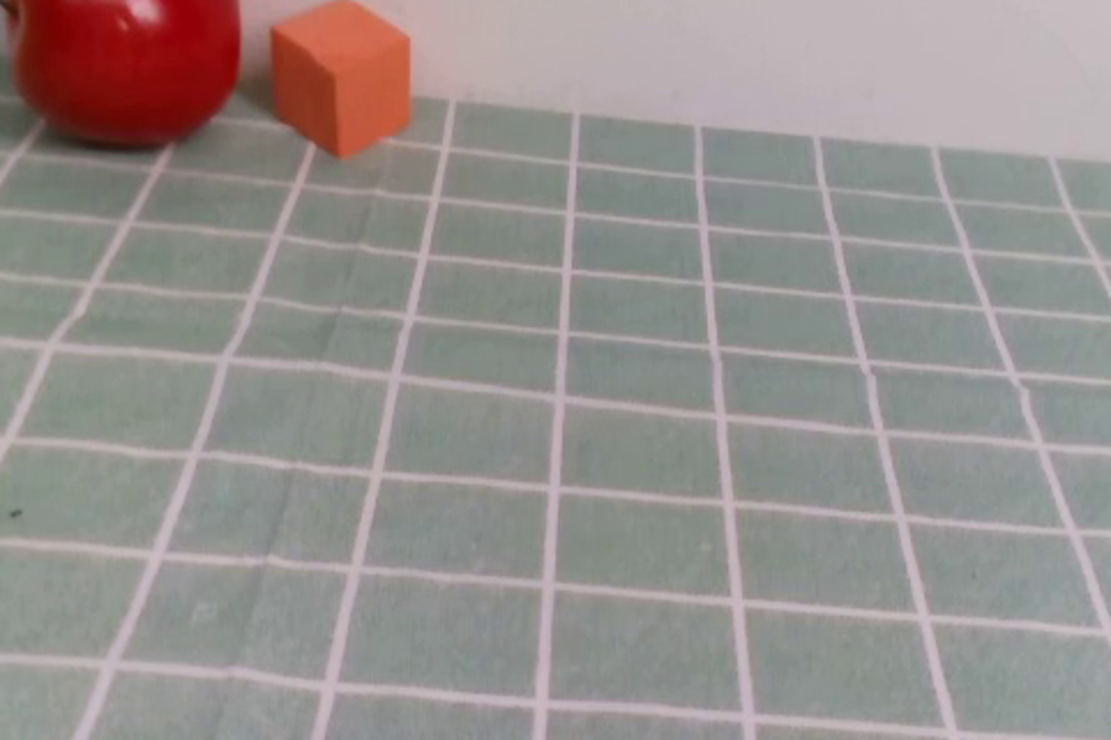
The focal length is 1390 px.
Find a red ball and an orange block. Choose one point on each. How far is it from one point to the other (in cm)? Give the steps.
Red ball: pixel (123, 56), depth ≈ 45.8 cm
Orange block: pixel (342, 74), depth ≈ 49.3 cm
Gap in the image plane ≈ 6.5 cm
Depth gap = 49.3 - 45.8 = 3.5 cm
Distance = √(gap in the image plane² + depth gap²) = √(6.5² + 3.5²) = 7.4 cm
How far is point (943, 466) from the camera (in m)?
0.418
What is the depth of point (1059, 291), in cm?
50.6
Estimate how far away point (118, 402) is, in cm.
38.9
